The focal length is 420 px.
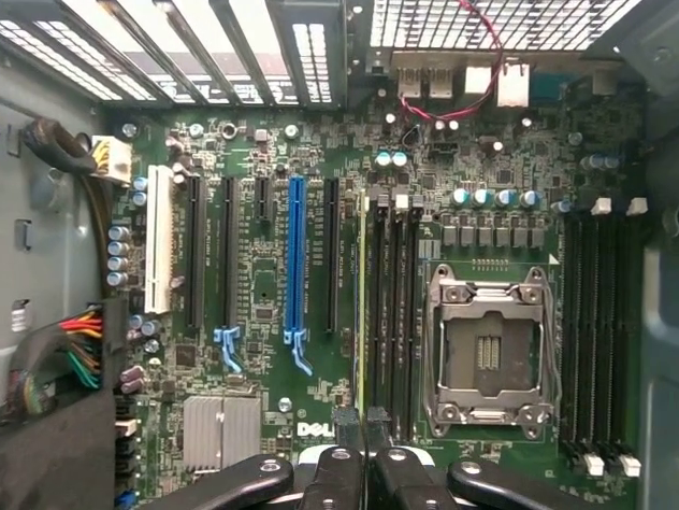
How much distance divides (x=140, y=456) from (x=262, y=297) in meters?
0.124

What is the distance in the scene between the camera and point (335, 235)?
251mm

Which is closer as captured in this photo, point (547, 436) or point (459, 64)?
point (459, 64)

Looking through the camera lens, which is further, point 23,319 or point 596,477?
point 596,477

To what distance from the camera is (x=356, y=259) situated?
0.255m

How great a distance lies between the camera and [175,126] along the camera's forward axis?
0.852 feet

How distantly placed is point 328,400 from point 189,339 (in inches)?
3.64

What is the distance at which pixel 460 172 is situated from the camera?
0.837ft

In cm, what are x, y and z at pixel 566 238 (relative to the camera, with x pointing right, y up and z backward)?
(13.6, 1.0, -25.2)

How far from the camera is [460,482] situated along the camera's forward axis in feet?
0.275

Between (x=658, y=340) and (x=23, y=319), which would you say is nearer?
(x=23, y=319)

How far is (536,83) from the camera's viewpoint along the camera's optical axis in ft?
0.799

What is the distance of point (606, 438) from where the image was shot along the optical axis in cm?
24.6

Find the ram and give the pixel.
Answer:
(362, 297)

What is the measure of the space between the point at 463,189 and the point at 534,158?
5.0cm

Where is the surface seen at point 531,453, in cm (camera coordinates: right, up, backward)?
(11.6, -12.0, -25.2)

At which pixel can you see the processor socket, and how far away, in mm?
[489,351], 251 mm

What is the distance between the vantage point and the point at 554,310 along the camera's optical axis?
252mm

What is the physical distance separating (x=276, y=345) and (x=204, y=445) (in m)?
0.072
